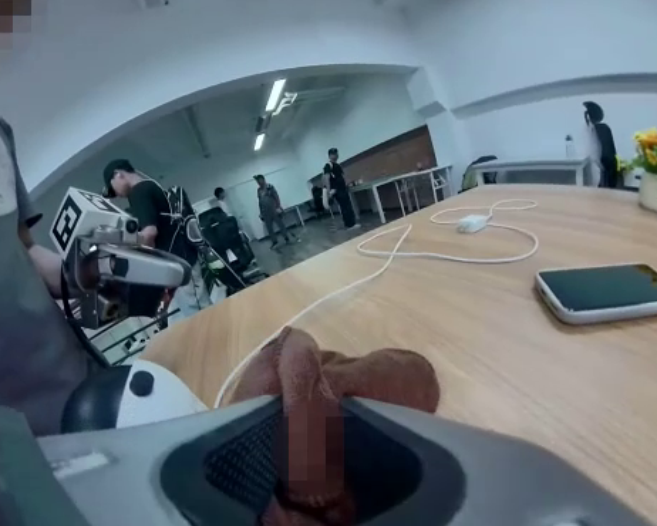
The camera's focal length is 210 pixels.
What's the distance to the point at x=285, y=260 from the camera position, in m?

approximately 3.727 m

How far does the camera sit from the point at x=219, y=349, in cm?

approximately 24.9 cm

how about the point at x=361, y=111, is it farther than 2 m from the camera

yep

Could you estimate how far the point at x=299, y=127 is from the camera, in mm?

approximately 5655 mm

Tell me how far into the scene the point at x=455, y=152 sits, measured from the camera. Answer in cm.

approximately 262.4 cm

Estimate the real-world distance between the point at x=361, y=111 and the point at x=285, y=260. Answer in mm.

approximately 3185 mm

